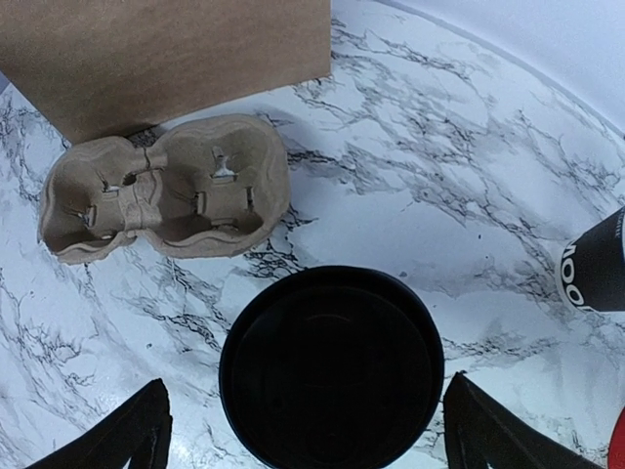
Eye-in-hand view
If this photo were rotated 180 degrees, would the brown paper bag at <113, 67> end up right of centre?
A. yes
B. no
A. yes

To move the brown paper bag at <113, 67> toward the middle of the image, do I slide it left or right?
A. right
B. left
A. right

